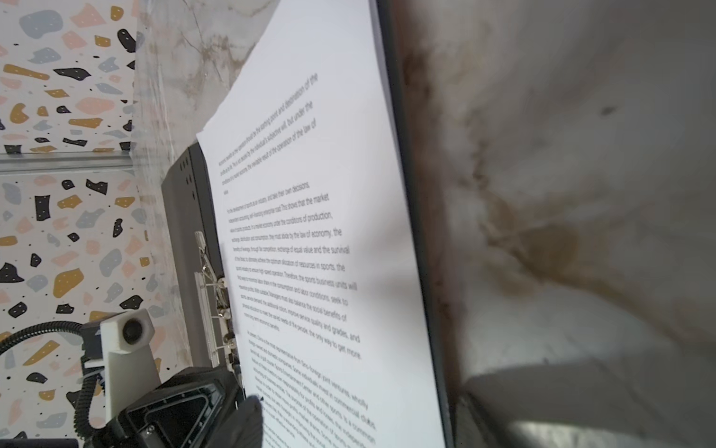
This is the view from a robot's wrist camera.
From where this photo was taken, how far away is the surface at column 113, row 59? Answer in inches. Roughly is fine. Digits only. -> 21
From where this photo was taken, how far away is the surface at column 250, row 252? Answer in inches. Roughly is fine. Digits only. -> 8
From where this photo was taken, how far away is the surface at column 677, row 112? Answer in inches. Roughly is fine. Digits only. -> 2
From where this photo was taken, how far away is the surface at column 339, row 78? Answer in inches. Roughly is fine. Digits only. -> 4
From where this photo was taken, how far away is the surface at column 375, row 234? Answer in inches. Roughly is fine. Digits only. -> 4
